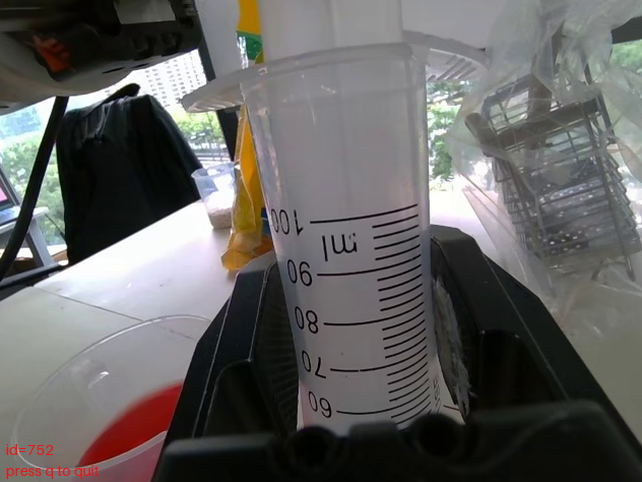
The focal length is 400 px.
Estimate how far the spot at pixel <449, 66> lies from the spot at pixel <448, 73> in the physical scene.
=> Around 0.5cm.
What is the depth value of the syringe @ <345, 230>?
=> Around 7.6cm.
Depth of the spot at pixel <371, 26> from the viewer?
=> Around 7.0cm.
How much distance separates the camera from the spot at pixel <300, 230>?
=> Around 7.8cm.
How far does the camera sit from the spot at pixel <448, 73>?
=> Around 8.6cm.
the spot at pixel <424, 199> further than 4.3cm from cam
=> Yes.
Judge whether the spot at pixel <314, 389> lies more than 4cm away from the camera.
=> Yes.
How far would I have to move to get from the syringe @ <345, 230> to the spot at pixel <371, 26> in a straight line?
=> Around 3.6cm.
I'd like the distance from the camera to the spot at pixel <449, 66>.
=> Around 8.2cm.
